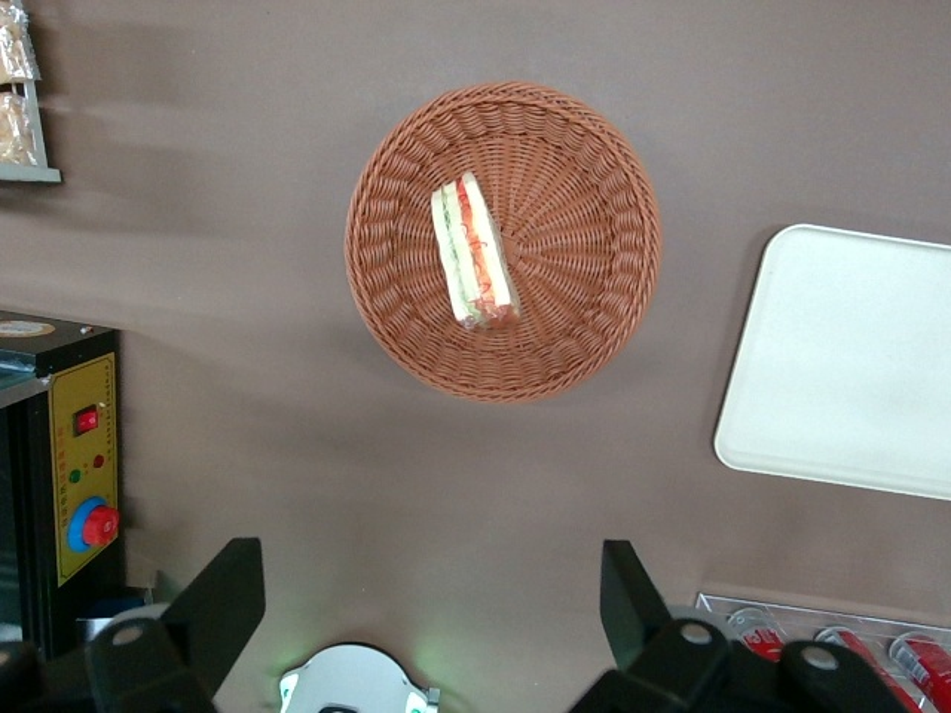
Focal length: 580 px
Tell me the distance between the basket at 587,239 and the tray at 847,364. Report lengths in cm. 30.8 cm
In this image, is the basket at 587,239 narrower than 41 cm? Yep
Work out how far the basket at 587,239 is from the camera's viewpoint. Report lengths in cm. 56.8 cm
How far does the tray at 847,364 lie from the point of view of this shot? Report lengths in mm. 602 mm
